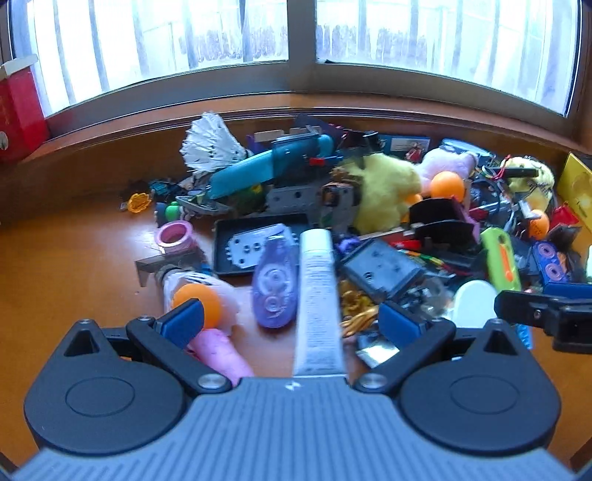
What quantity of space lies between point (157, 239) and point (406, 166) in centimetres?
27.6

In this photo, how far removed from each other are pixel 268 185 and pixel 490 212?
0.265 m

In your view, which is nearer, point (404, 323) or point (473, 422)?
point (473, 422)

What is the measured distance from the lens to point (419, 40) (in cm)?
43.7

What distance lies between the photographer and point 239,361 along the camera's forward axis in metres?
0.174

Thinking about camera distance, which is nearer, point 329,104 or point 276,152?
point 276,152

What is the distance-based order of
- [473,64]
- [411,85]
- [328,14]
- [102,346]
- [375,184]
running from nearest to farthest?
[102,346] → [375,184] → [328,14] → [411,85] → [473,64]

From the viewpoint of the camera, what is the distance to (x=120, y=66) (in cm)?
43.7

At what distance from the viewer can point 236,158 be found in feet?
0.915

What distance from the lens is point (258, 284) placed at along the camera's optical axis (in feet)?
0.721

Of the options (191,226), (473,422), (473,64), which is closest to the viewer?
(473,422)

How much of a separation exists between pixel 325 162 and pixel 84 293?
301 millimetres

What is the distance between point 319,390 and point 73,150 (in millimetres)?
496

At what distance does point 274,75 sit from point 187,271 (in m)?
0.343

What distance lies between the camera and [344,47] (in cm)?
36.7

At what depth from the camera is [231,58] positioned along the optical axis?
0.466 m

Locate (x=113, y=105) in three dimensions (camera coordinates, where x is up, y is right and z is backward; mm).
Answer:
(253, -349, -405)

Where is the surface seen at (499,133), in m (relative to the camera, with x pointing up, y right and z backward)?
(0.166, 0.331, -0.332)

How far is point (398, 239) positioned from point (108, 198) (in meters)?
0.416

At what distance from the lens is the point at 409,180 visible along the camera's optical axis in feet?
0.870

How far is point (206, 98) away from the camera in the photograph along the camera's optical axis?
41.2cm

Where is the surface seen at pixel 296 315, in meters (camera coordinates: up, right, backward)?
(-0.064, 0.002, -0.219)

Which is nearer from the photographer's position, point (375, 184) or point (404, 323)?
point (404, 323)
